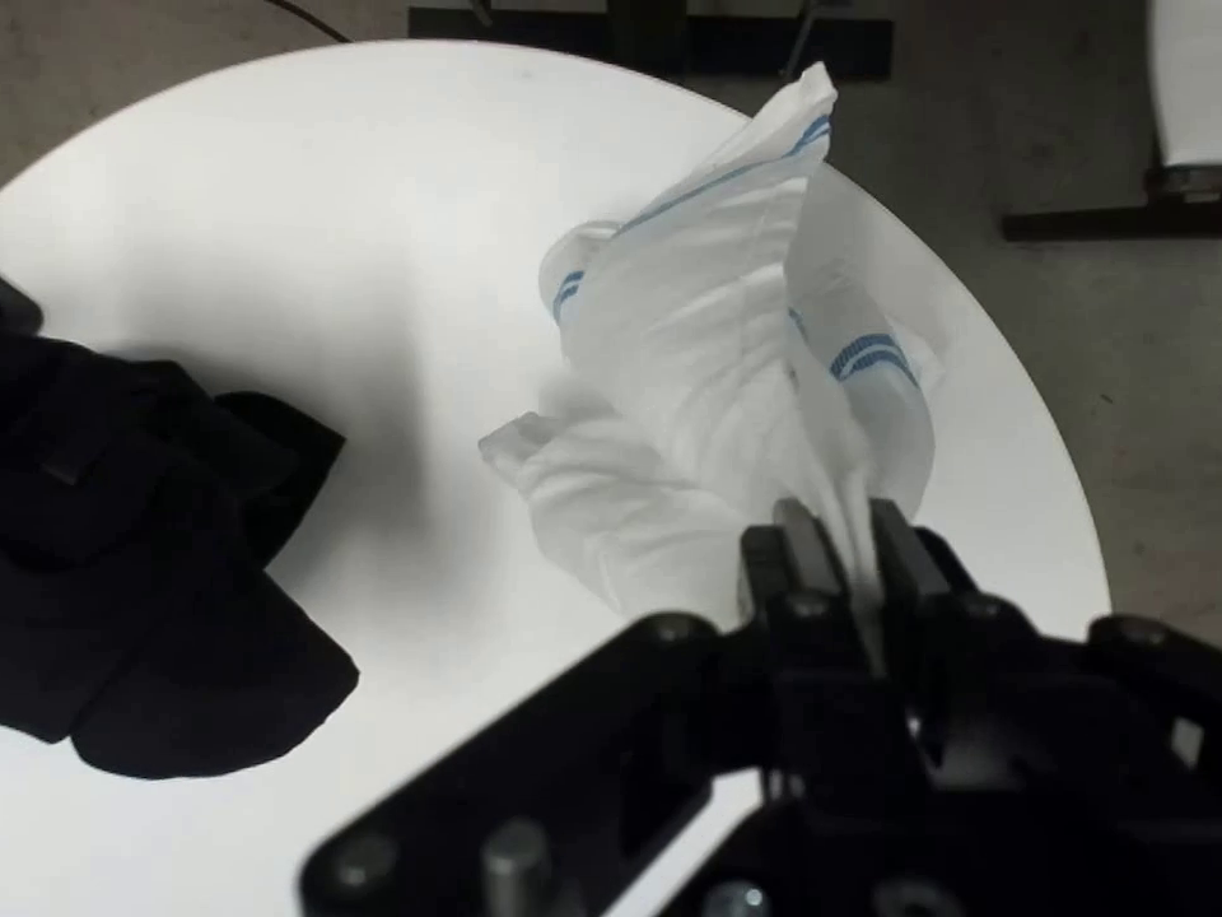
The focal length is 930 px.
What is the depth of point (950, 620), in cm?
12.7
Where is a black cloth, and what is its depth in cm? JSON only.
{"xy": [80, 498], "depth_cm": 33.8}
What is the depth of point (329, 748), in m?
0.639
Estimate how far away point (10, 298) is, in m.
0.573
